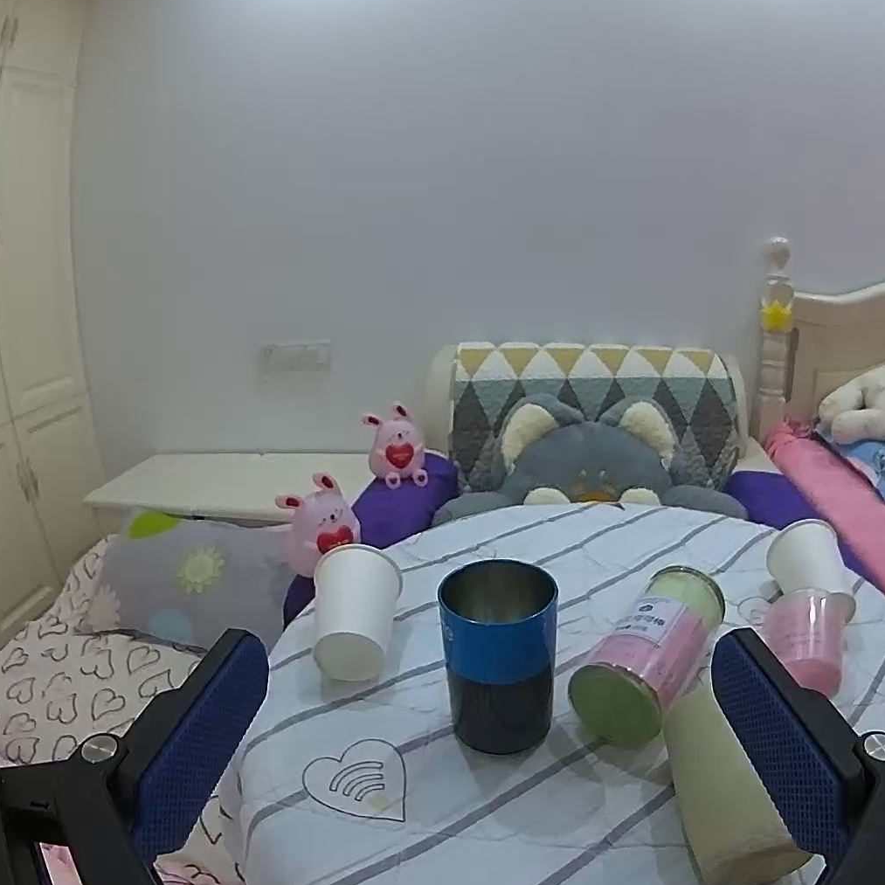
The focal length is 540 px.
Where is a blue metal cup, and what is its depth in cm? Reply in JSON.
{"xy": [495, 668], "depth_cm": 27.7}
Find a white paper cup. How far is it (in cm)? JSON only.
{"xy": [351, 622], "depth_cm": 35.6}
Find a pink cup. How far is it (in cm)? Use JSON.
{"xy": [808, 638], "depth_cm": 30.5}
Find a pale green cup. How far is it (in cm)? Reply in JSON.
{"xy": [725, 786], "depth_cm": 21.0}
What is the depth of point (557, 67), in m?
1.056
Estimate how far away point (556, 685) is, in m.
0.364
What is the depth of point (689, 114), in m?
1.051
